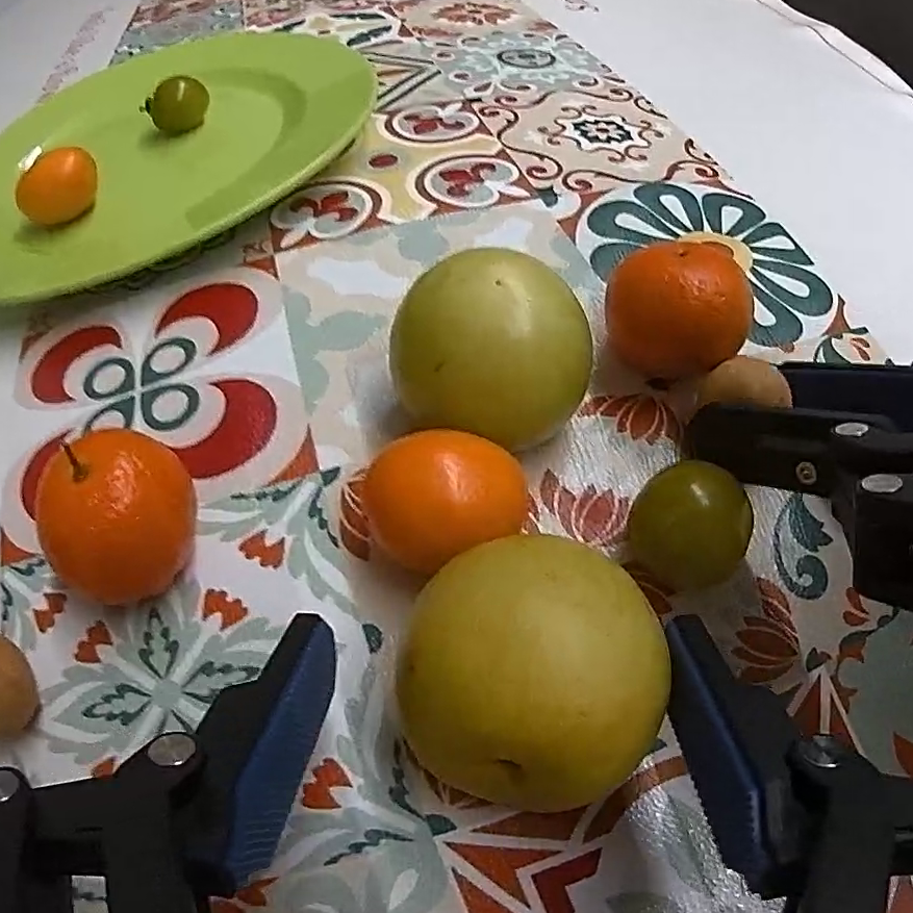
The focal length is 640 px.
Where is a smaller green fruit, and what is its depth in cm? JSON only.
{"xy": [690, 518], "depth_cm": 13.2}
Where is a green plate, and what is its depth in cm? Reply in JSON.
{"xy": [292, 100], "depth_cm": 24.7}
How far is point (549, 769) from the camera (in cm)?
9.1
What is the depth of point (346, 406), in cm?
16.9
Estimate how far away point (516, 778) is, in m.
0.094
